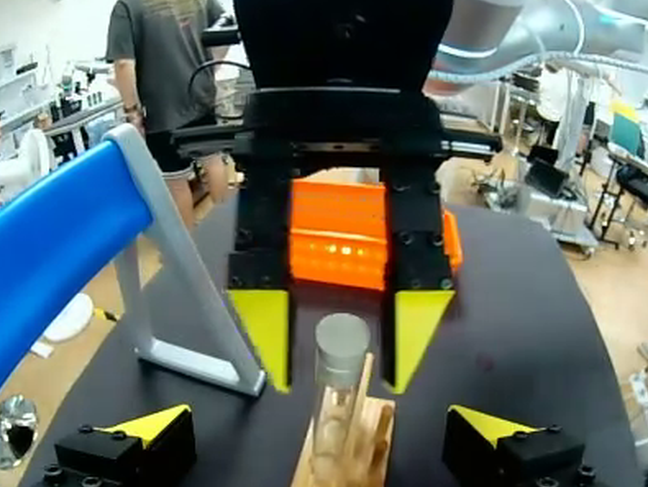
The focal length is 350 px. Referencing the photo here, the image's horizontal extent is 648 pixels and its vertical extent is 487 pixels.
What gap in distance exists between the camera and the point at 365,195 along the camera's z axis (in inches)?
21.23

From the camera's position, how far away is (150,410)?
30.8cm

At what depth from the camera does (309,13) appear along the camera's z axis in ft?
0.305

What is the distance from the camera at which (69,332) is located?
1338 millimetres

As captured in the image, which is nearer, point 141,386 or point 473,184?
point 141,386

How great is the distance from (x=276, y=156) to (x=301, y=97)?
0.026 m

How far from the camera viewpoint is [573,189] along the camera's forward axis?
6.437 feet

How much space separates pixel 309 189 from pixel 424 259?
1.431 feet

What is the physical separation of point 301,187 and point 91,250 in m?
0.404

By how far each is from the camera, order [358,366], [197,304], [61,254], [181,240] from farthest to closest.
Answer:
[197,304] → [181,240] → [61,254] → [358,366]

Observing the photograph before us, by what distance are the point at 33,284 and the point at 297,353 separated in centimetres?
29.6

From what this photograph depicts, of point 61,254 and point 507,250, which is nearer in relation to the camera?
point 61,254

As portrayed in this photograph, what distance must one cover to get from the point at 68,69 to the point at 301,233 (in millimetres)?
5111

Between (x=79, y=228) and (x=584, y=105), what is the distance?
100.92 inches

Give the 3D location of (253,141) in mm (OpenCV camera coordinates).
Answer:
(-28, -42, 136)

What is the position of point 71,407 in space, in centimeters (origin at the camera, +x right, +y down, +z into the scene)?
(-29.9, 18.3, 29.6)

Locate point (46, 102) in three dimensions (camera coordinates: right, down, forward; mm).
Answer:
(-3540, -1982, 3185)

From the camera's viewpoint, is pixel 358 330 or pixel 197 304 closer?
pixel 358 330

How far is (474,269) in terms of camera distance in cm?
51.4

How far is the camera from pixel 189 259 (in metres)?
0.256

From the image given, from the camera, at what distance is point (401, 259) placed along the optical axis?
0.430 ft

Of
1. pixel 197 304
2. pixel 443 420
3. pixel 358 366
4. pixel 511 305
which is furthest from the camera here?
pixel 511 305

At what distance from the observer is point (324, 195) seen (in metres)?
0.553
